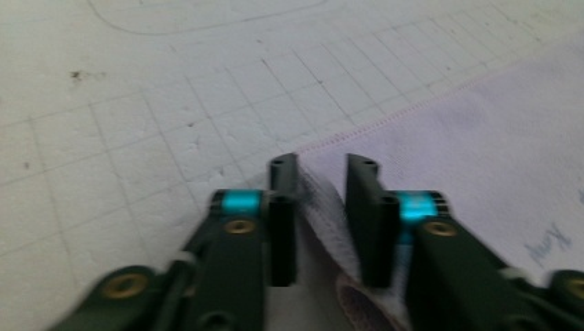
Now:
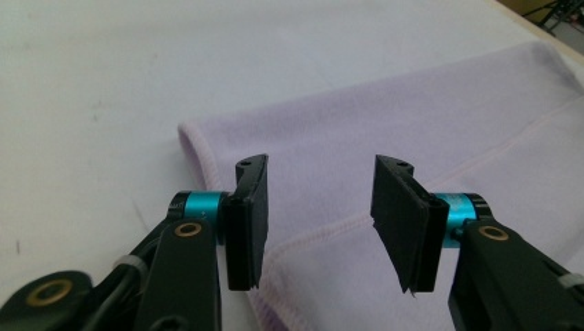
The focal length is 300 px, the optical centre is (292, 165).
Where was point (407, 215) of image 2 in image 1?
on the gripper
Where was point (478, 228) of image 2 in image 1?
on the gripper
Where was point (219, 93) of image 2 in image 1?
out of view
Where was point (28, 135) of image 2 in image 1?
out of view
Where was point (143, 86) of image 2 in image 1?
out of view
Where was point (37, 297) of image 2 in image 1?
on the gripper
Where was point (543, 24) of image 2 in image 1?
out of view
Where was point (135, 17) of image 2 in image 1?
out of view
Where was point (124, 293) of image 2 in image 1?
on the gripper
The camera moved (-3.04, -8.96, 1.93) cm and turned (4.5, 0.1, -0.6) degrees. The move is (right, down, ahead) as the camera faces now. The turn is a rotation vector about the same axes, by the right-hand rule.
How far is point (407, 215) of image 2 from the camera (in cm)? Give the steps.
Match in image 1: it moves with the camera, so can't triangulate
Depth by eye ≈ 8.0 cm
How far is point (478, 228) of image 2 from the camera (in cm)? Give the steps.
Match in image 1: it moves with the camera, so can't triangulate
Depth by eye ≈ 6.8 cm
